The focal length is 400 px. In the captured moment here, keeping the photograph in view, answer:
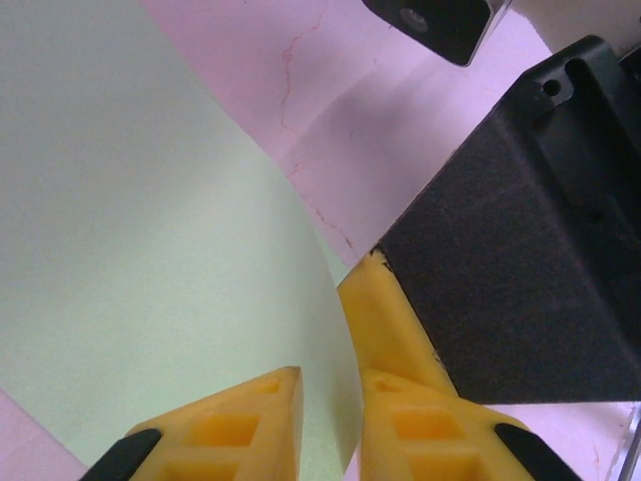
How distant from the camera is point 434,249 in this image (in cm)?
7.7

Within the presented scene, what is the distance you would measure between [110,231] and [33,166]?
1.06 inches

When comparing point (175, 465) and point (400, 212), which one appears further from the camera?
point (400, 212)

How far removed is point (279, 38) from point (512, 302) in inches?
5.12

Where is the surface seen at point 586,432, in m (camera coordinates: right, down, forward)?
(0.140, 0.101, 0.205)

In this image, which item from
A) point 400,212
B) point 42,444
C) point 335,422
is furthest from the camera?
point 400,212

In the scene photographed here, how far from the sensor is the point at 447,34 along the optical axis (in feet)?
0.386

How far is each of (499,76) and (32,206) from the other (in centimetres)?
21.9

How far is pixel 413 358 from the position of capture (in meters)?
0.079

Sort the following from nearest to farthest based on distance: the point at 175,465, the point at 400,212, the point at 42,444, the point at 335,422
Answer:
the point at 175,465 → the point at 42,444 → the point at 335,422 → the point at 400,212

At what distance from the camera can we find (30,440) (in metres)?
0.103

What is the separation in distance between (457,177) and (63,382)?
114mm

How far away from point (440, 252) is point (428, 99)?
0.130 meters

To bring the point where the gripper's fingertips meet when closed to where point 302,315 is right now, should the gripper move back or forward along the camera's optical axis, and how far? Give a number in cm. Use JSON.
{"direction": "forward", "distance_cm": 4.8}

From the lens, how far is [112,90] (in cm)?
12.2

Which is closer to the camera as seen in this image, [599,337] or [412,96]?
[599,337]

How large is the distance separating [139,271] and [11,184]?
0.134ft

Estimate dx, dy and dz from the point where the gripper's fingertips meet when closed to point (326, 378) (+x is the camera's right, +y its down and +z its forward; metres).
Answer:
(0.000, 0.015, 0.049)

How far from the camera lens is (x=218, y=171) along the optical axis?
0.134 metres

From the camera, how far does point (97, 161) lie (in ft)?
0.387

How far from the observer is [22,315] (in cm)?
10.5

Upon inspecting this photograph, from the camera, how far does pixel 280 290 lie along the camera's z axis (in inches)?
5.48

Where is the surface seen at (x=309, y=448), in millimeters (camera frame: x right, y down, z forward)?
(-4, 72, 136)

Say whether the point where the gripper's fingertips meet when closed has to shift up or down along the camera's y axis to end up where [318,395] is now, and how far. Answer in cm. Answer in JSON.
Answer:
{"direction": "down", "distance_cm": 2.0}

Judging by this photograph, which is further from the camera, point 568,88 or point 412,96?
point 412,96

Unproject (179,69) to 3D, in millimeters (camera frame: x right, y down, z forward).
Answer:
(-48, -58, 133)

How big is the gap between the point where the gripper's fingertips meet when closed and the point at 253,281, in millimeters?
53
